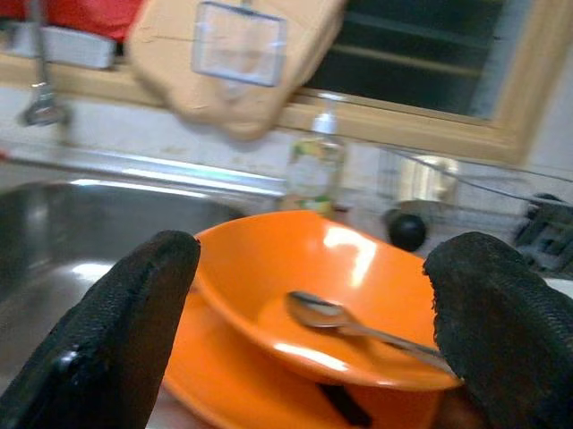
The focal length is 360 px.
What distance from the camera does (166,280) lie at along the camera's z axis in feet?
0.261

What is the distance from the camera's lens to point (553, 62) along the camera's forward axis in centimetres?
59.4

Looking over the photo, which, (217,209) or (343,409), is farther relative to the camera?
(217,209)

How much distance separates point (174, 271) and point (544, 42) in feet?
2.453

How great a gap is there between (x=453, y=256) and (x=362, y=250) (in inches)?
9.18

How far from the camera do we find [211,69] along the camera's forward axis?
519 mm

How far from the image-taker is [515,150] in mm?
632

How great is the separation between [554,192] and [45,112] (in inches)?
32.94

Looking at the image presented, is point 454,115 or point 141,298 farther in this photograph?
point 454,115

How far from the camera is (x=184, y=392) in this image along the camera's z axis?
0.574 ft

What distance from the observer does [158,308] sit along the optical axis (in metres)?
0.076

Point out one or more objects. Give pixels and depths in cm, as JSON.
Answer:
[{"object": "silver metal spoon", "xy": [358, 327], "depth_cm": 23.4}]

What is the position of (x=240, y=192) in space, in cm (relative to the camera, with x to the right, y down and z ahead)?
(-7.4, -3.1, 58.0)

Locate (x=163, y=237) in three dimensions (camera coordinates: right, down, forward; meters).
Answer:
(-0.031, 0.006, 0.089)

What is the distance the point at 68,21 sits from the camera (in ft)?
1.884

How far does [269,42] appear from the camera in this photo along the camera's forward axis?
524 millimetres

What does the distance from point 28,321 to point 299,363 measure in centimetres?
44.0
